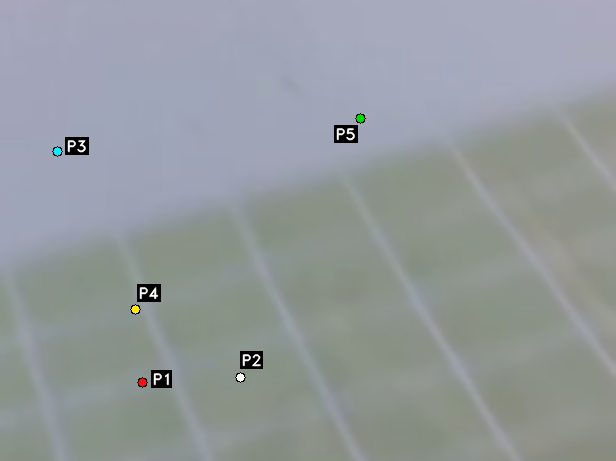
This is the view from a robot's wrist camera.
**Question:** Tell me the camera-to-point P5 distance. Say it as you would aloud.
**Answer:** Sixty-one centimetres

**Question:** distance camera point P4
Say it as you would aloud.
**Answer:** Fifty-seven centimetres

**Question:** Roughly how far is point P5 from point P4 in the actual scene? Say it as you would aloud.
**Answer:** Thirteen centimetres

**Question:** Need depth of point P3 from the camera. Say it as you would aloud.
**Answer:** Fifty-seven centimetres

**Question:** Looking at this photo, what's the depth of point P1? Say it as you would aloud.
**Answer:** Fifty-four centimetres

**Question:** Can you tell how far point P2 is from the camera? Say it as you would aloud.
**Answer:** Fifty-four centimetres

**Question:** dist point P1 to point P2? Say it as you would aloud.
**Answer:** Four centimetres

